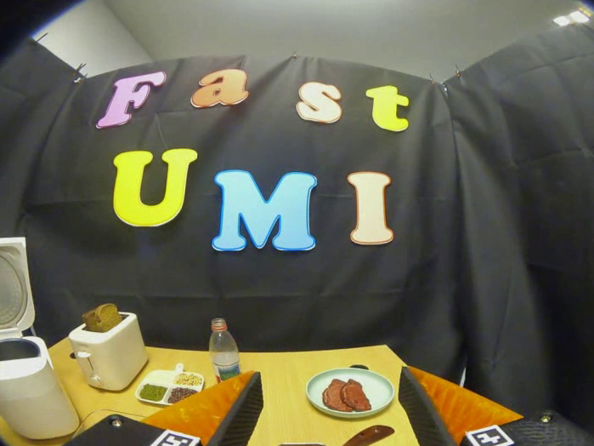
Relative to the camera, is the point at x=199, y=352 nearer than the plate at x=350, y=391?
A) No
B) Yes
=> A
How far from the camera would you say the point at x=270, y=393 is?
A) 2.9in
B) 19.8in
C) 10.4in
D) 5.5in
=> B
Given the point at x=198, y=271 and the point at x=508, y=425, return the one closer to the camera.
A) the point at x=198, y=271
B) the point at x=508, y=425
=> B
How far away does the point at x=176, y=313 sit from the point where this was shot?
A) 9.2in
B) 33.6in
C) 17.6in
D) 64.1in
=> B
